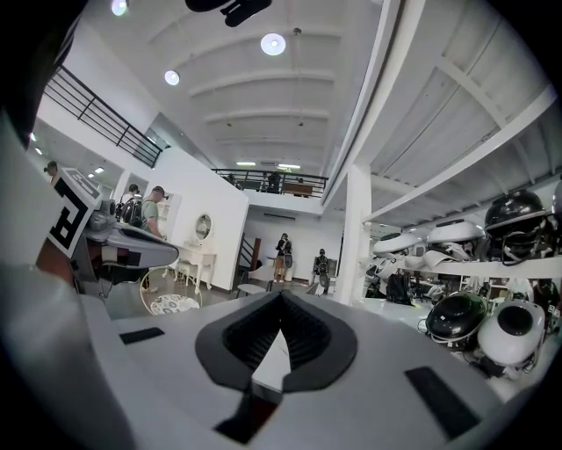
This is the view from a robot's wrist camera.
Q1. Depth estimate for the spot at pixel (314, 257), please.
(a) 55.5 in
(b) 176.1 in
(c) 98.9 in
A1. b

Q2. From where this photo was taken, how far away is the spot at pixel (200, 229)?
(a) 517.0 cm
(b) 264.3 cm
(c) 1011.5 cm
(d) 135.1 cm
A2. b

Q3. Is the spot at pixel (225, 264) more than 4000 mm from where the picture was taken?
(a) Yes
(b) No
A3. b

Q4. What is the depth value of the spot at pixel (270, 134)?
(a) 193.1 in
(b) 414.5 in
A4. a

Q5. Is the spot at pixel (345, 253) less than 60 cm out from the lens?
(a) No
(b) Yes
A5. a

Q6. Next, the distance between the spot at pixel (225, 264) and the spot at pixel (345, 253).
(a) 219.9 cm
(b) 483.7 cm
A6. a

